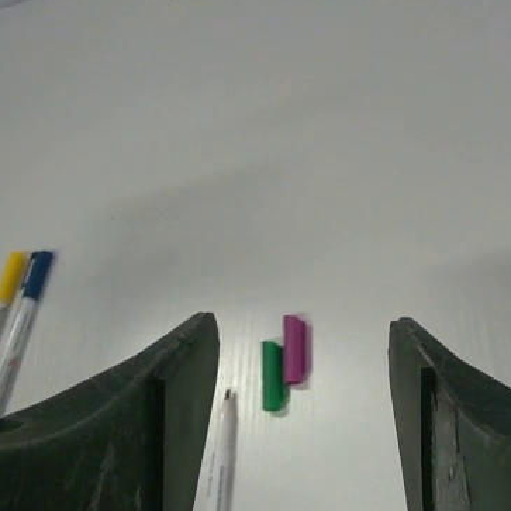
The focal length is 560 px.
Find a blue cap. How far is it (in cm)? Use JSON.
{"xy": [40, 261], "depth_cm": 42.9}
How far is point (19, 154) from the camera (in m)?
0.51
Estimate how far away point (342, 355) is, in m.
0.33
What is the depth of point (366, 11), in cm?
44.6
